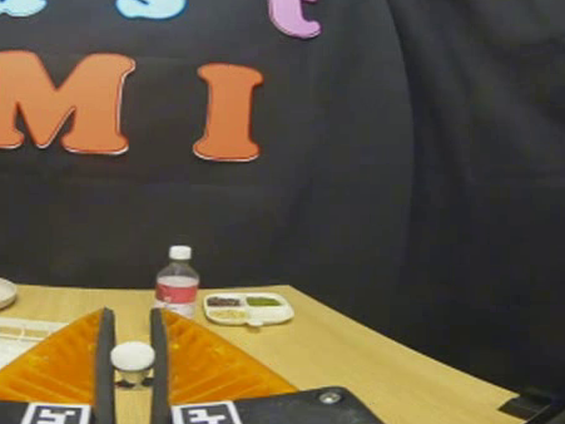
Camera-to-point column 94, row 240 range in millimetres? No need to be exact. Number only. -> 823
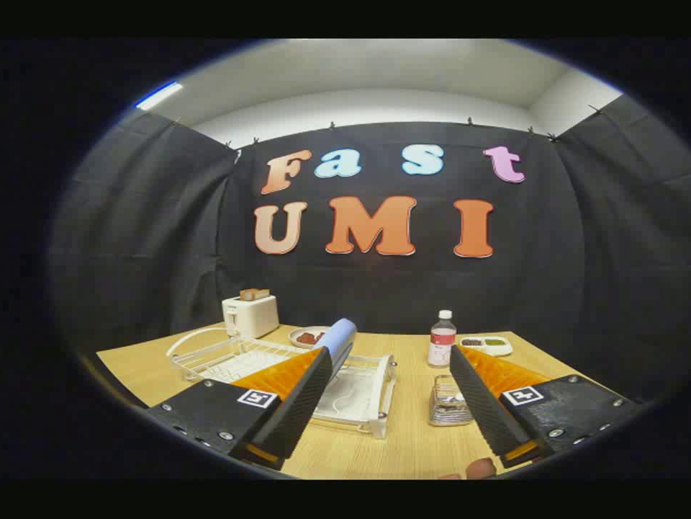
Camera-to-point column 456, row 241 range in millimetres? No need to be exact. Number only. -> 802
